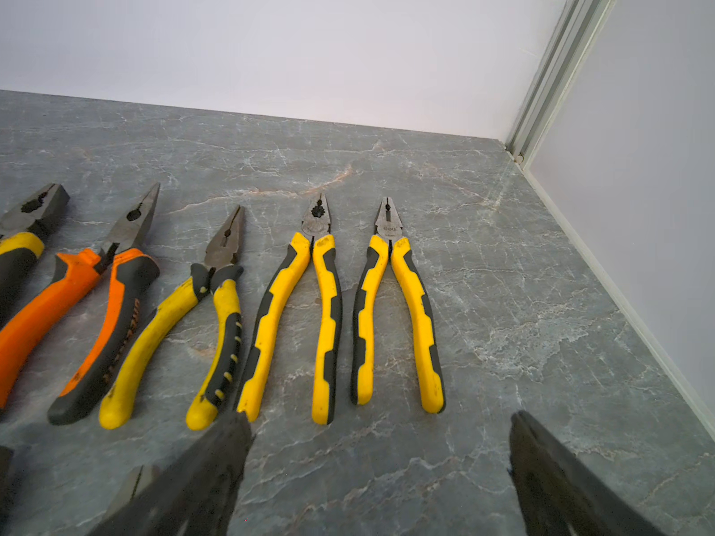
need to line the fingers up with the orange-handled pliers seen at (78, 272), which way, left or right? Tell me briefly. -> Left, I think.
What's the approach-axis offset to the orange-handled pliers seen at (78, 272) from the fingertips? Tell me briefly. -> 9.8 centimetres forward.
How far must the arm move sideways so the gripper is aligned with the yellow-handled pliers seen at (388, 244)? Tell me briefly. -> Something like 1.0 centimetres to the right.
